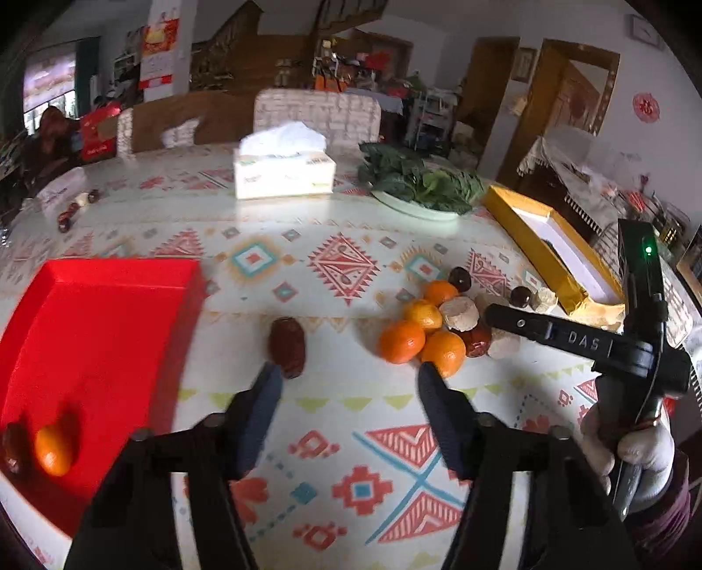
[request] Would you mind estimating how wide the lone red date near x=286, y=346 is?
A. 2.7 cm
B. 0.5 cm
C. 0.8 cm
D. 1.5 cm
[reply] A.
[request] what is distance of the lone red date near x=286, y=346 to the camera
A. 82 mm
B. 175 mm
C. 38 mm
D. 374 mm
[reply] B.
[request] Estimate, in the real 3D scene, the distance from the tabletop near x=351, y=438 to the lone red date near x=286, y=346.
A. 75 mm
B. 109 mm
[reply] A.
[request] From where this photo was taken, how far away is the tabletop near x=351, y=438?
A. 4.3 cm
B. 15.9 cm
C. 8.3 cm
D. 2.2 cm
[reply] B.
